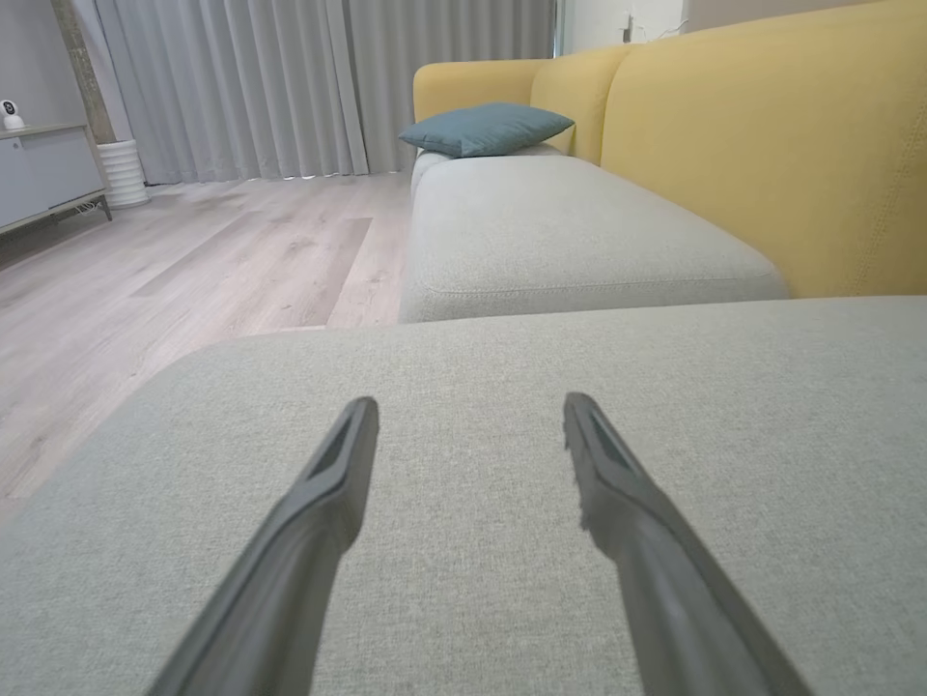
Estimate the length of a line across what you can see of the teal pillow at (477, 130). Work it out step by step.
Real size ~ 64.4 cm
Endpoints: (400, 135), (572, 124)
Apparent size = sqrt((572 - 400)**2 + (135 - 124)**2) = 172 px
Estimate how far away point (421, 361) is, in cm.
39.1
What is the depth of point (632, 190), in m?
1.015
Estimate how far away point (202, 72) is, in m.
3.112
